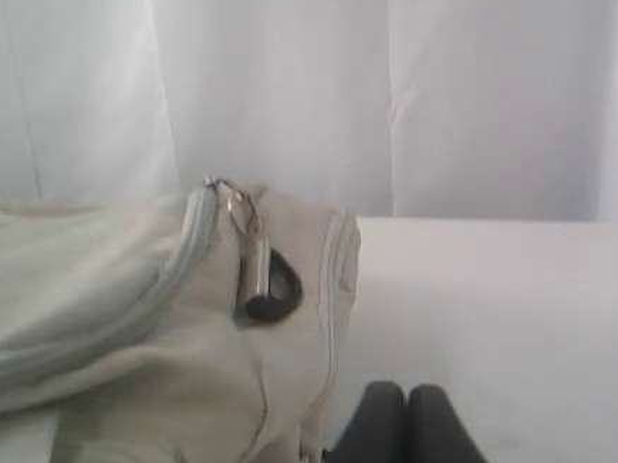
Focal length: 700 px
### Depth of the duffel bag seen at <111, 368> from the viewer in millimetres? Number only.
259

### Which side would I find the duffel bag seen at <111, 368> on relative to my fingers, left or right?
left

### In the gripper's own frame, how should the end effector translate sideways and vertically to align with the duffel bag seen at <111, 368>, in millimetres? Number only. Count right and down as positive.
-106, 59

